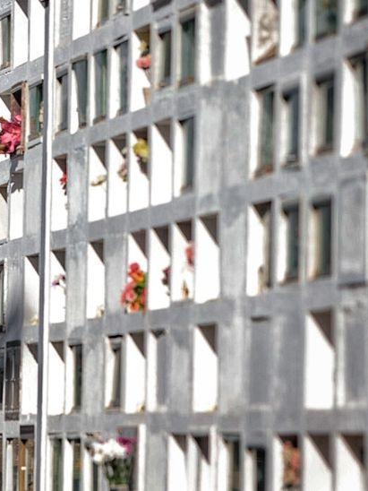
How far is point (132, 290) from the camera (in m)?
9.391
